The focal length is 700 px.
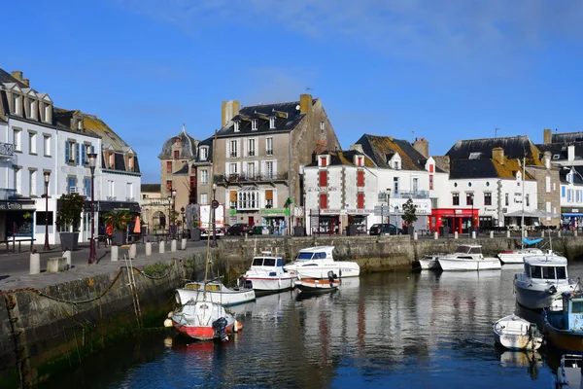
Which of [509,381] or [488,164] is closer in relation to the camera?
[509,381]

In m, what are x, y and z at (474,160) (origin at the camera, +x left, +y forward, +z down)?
(-19.85, 75.50, -3.63)

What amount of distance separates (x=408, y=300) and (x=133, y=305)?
52.6 feet

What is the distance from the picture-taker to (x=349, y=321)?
29969 millimetres

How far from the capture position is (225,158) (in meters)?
68.6

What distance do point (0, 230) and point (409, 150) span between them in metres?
45.6

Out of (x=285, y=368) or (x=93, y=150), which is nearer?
(x=285, y=368)

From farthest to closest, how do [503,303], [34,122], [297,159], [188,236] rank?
1. [297,159]
2. [188,236]
3. [34,122]
4. [503,303]

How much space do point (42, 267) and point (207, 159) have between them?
44.8 m

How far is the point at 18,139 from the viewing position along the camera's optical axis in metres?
43.2

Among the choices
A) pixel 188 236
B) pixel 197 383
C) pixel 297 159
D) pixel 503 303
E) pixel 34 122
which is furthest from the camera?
pixel 297 159

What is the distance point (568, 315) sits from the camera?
2309 cm

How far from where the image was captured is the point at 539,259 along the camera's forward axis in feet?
111

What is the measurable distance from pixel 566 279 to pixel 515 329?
10.4 m

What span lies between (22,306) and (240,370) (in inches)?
262

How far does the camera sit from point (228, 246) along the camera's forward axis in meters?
45.0

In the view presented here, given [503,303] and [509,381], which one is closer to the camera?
[509,381]

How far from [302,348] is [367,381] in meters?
4.45

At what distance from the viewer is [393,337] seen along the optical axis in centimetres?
2636

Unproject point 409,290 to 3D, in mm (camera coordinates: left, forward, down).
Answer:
(-6883, 40625, 5580)

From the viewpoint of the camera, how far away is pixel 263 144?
2623 inches

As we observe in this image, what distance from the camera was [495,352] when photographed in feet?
77.6

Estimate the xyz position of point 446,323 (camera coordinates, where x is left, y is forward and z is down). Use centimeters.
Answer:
(-652, 2931, 542)
